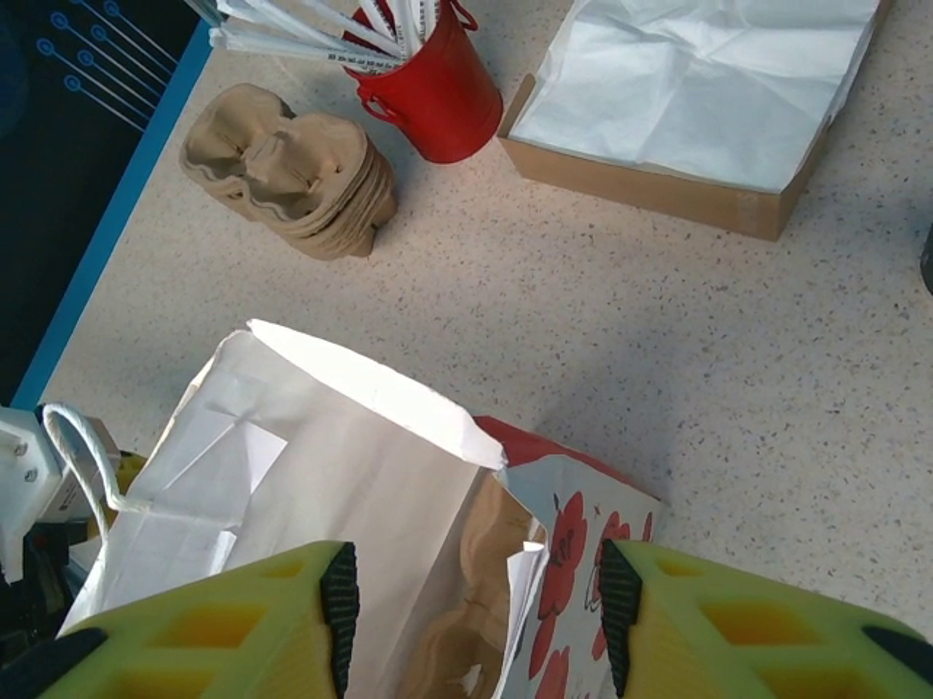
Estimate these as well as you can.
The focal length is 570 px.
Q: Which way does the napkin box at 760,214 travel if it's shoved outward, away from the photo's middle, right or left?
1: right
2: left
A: 1
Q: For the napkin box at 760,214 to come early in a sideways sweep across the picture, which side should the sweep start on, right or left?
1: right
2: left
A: 1
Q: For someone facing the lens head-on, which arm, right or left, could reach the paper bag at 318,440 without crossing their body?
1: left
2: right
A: 2
